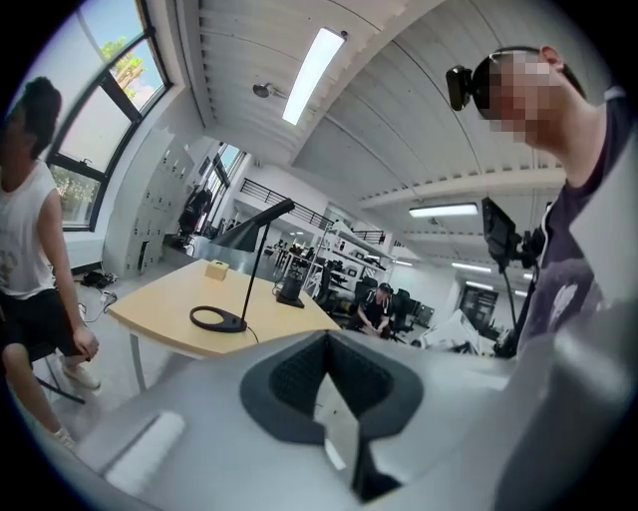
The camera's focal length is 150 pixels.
How far is point <202, 171> from where the picture was taken?
2.73 meters, roughly.

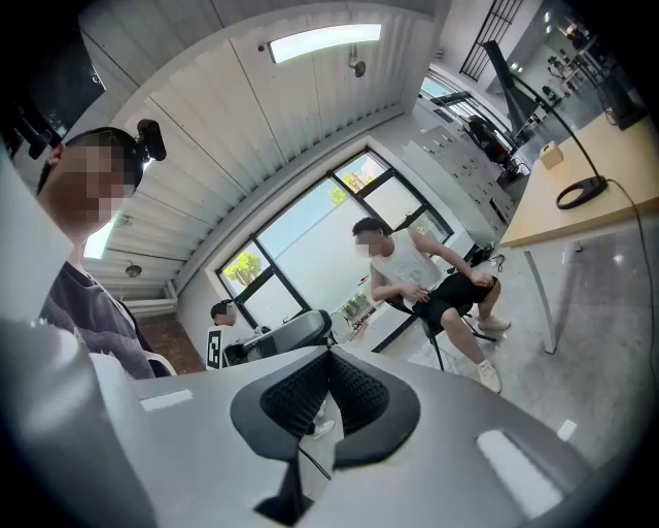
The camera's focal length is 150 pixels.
How far is point <219, 358> from where the picture was taken?
0.15 meters, roughly.

